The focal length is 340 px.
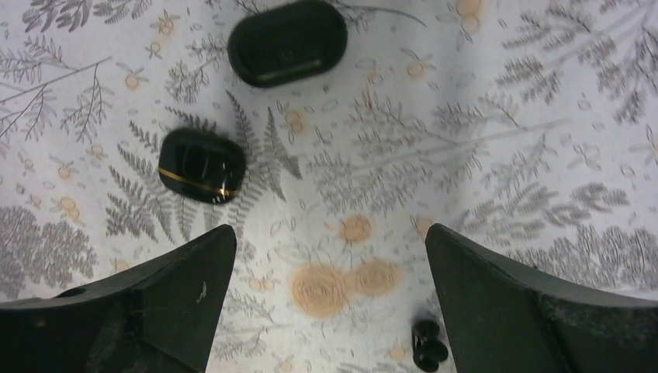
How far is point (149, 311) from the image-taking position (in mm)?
81

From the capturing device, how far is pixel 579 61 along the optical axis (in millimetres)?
184

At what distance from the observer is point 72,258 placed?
0.258 m

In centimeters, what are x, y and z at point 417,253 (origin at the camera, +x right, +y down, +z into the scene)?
(5.8, 4.3, 22.7)

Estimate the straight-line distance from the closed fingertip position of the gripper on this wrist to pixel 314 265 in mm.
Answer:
96

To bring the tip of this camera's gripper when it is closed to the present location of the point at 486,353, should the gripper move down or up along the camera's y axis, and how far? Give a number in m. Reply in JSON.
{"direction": "down", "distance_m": 0.026}

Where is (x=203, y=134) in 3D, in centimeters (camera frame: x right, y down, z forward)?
(-7.7, -3.3, 20.1)

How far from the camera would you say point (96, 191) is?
239 mm

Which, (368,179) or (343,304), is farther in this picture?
(343,304)

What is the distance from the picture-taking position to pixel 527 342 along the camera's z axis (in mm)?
72

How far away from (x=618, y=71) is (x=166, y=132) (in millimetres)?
272

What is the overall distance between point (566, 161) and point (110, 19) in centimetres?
29.0

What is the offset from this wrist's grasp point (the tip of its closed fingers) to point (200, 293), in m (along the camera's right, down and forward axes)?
(-0.043, 0.016, -0.039)

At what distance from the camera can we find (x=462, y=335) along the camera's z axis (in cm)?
10.9

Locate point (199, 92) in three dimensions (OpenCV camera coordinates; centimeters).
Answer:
(-8.4, -6.1, 21.1)

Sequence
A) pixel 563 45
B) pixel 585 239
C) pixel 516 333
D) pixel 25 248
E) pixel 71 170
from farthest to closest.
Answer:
1. pixel 25 248
2. pixel 71 170
3. pixel 585 239
4. pixel 563 45
5. pixel 516 333

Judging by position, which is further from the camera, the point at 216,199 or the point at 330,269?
the point at 330,269

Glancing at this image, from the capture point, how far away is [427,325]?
0.774ft

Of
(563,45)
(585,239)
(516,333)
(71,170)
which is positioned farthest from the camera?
(71,170)

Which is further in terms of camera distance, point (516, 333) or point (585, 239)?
point (585, 239)

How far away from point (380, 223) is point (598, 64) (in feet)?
0.500

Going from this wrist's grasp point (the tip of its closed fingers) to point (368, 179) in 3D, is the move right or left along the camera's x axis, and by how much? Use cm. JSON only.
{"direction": "right", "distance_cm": 2.4}

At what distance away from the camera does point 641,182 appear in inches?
7.85

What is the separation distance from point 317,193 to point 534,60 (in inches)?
5.83

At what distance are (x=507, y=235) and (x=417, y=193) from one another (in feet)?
0.216

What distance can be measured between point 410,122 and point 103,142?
0.205 meters

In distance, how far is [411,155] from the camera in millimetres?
209
